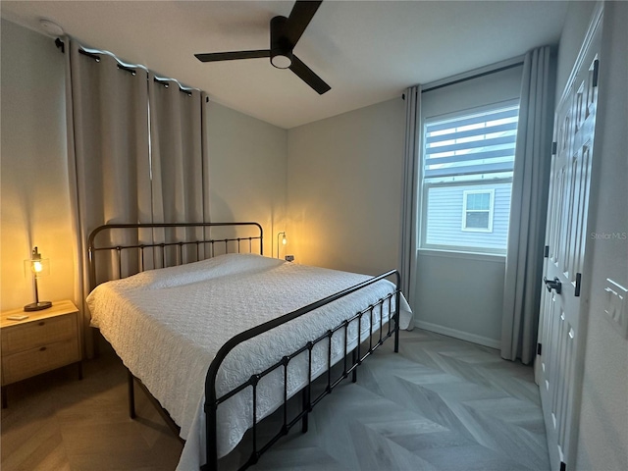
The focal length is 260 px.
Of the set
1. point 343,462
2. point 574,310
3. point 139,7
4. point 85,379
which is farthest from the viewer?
point 85,379

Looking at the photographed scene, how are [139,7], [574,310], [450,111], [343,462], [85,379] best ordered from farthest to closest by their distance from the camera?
1. [450,111]
2. [85,379]
3. [139,7]
4. [343,462]
5. [574,310]

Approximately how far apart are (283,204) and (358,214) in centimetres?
134

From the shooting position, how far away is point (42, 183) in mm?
2078

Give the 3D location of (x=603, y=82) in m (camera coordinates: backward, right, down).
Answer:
(-0.93, 1.04, -0.55)

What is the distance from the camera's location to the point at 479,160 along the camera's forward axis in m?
2.68

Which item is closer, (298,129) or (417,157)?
(417,157)

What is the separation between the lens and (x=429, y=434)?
1.60 metres

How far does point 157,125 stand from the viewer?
8.58ft

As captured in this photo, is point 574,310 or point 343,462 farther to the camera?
point 343,462

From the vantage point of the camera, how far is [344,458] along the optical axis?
1445 millimetres

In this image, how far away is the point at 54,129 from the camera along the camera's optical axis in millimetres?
2117

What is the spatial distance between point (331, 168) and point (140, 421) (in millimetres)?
3254

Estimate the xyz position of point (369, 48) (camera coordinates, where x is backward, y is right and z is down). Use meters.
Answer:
(-2.18, 0.46, -1.57)

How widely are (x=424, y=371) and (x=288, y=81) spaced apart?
10.1 feet

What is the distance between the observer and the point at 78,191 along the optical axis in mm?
2137

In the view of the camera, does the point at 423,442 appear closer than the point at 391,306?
Yes

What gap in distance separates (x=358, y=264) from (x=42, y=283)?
3.16 m

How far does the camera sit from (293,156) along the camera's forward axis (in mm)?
4113

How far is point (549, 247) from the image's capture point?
1865 millimetres

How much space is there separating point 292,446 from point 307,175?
326cm

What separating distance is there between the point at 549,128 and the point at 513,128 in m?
0.31

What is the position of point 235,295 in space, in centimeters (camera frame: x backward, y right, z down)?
(-196, -60, 46)
